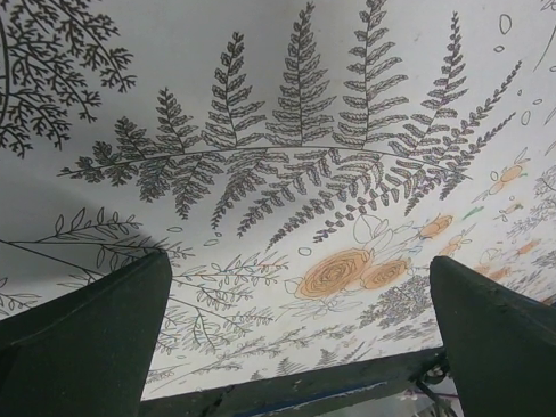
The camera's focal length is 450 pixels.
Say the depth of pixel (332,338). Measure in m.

0.290

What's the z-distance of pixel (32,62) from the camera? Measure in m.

0.088

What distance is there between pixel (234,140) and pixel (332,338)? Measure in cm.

20.2

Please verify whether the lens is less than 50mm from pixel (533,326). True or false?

false

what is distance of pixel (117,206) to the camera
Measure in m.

0.126

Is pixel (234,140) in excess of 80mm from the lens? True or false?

true

